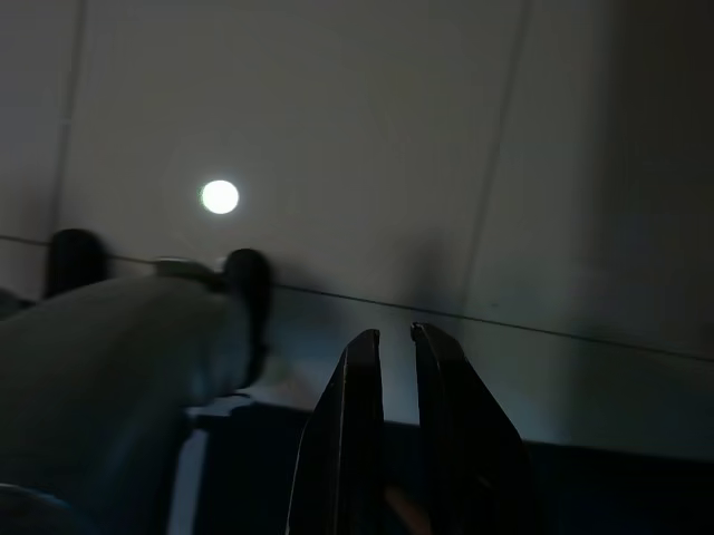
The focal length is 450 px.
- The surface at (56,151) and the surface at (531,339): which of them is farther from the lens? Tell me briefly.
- The surface at (531,339) is more distant.
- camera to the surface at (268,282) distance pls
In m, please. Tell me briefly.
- The surface at (268,282) sits about 0.605 m away.
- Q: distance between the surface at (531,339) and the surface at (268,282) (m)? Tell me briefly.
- I get 0.381 m.
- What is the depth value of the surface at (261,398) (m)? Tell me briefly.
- 0.614 m, roughly.
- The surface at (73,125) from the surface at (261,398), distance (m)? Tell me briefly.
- That's roughly 0.425 m.
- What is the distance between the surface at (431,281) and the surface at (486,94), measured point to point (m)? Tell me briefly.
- Estimated: 0.264 m.
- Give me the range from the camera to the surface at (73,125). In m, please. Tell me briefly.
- I'd say 0.563 m.
